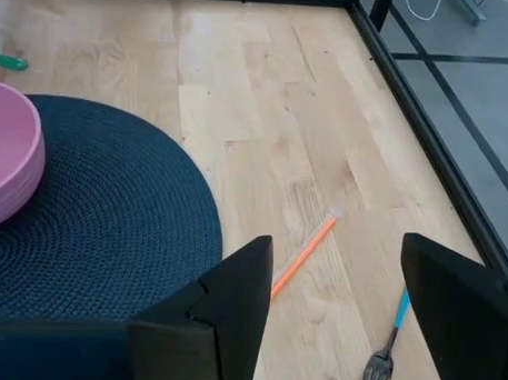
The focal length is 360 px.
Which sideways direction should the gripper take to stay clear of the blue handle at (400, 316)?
left
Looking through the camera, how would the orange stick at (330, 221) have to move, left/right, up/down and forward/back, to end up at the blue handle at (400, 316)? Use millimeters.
62 to the right; 84 down; 47 back
